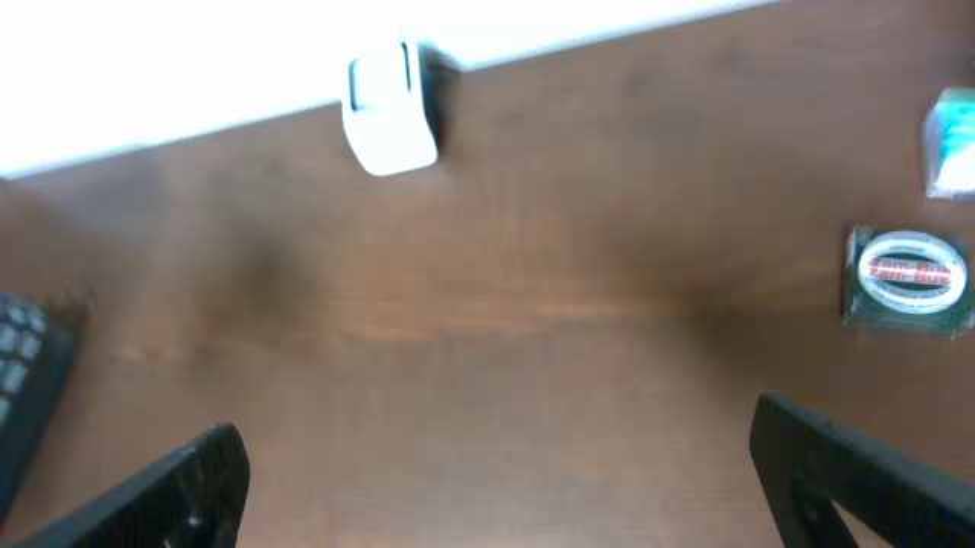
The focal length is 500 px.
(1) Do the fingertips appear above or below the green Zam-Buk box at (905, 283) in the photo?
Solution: Below.
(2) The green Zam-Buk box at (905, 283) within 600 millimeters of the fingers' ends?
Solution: Yes.
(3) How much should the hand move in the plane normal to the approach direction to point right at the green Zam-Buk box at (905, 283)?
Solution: Right: 279 millimeters, down: 71 millimeters.
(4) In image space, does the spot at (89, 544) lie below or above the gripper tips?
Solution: Below.
